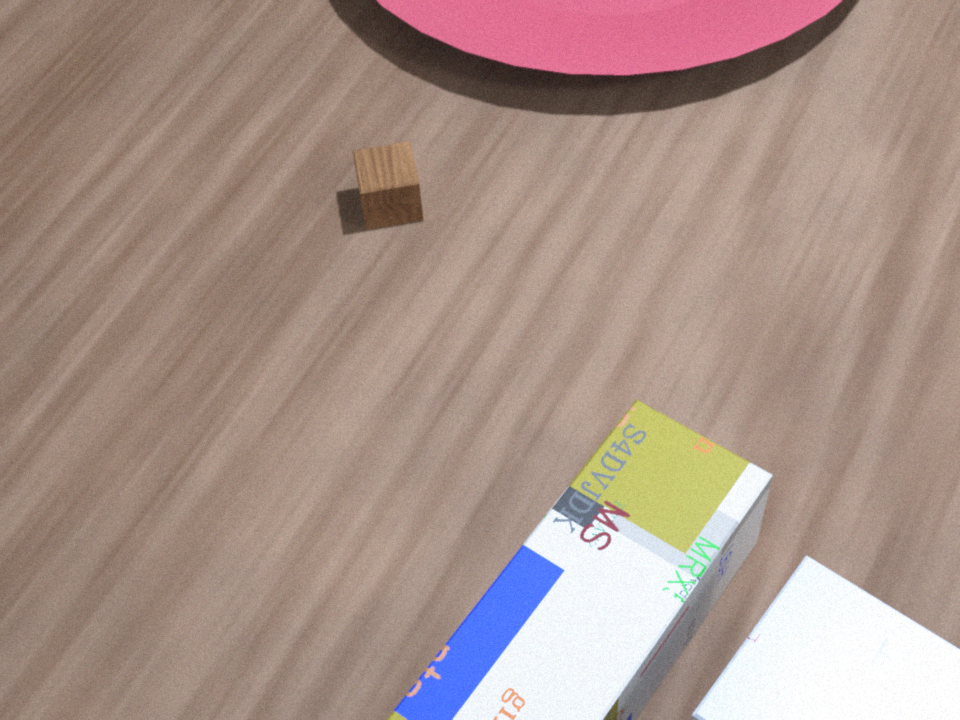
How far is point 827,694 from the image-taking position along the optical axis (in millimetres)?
338

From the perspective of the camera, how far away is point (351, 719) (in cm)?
39.6

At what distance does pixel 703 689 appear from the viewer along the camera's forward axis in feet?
1.300

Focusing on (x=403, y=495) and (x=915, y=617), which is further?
(x=403, y=495)

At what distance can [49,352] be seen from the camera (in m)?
0.473

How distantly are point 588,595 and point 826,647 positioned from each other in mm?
61

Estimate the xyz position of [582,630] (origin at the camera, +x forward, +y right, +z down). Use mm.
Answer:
(364, 26, 69)

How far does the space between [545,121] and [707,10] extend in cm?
7.8

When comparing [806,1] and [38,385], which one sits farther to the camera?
[806,1]

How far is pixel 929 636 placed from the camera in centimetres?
34.5

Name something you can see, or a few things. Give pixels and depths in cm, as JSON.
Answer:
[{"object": "block", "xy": [388, 185], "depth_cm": 48.1}]

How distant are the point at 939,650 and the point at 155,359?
26.0 cm

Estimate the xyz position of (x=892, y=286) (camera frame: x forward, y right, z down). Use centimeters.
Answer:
(47.2, 13.6, -2.4)

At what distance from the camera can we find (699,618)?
1.311 ft

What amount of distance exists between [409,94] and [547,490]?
177 millimetres

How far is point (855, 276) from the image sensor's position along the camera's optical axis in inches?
18.72

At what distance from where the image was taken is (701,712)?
0.337 m

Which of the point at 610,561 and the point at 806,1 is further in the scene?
the point at 806,1
